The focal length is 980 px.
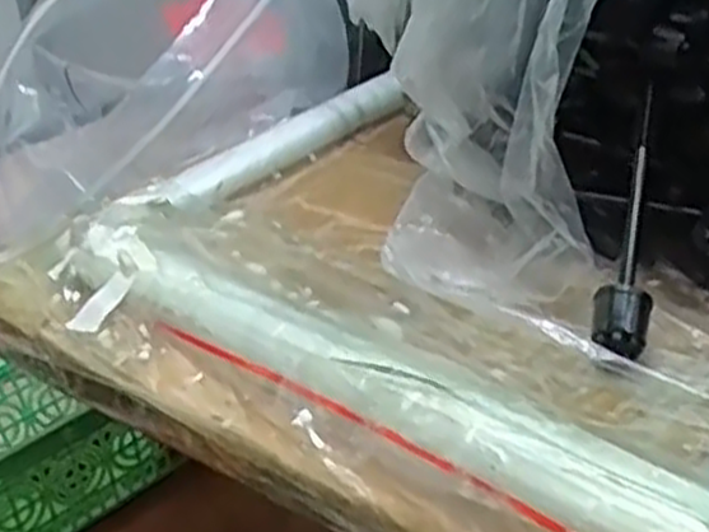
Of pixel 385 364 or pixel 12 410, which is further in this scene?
pixel 12 410

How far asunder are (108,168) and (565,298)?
247 millimetres

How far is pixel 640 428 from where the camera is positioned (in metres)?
0.24

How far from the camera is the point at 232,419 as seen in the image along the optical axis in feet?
0.86

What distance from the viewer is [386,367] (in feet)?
0.80

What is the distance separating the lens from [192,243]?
1.084 ft

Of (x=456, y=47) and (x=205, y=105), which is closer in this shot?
(x=456, y=47)

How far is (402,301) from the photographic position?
11.83 inches

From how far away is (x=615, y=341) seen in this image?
0.26 metres

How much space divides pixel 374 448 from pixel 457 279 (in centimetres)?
8.6

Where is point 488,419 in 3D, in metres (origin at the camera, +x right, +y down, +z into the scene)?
(0.030, 0.034, 0.222)

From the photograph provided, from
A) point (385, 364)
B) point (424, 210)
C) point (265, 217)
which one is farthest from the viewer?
point (265, 217)

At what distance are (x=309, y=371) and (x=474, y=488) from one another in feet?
0.19

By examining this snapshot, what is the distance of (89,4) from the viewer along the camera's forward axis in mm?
540

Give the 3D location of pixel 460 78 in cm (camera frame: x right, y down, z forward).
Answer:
(3.2, -5.7, 30.1)

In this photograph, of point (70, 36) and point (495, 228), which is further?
point (70, 36)

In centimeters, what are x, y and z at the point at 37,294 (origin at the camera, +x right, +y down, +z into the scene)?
(-10.8, 1.0, 33.4)

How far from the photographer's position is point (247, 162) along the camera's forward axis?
40.1cm

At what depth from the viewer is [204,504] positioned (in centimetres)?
43.0

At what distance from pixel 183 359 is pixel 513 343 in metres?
0.10

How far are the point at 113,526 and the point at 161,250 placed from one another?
6.27 inches

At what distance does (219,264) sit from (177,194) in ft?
0.21

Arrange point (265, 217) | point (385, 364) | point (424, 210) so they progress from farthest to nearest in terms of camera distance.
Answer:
point (265, 217) → point (424, 210) → point (385, 364)
